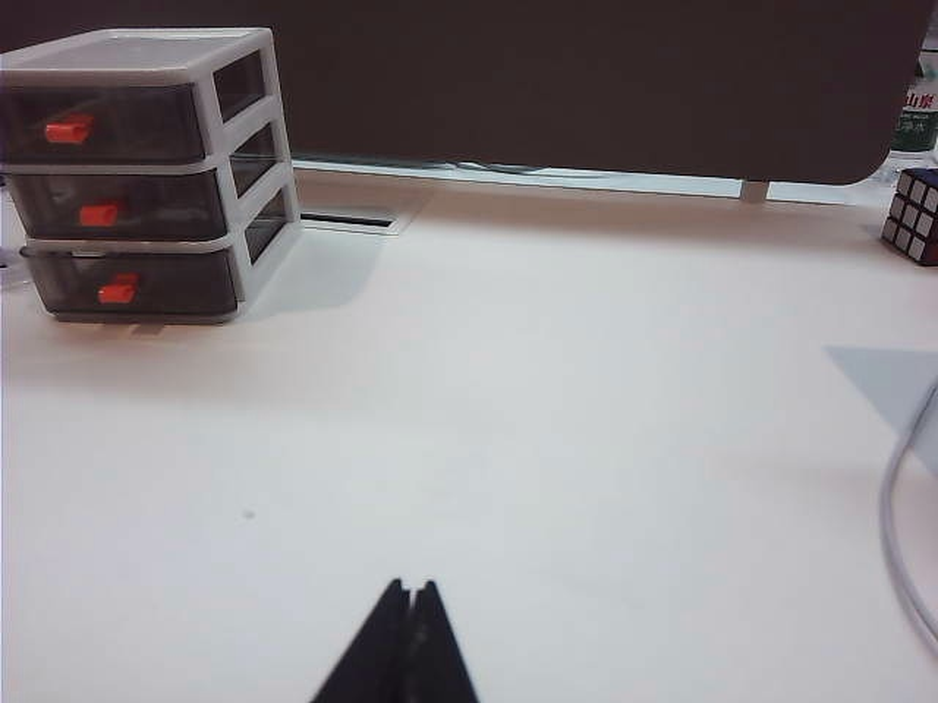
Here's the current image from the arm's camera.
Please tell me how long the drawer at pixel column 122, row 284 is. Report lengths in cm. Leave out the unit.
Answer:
12.7
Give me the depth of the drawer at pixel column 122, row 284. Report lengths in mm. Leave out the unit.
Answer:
426
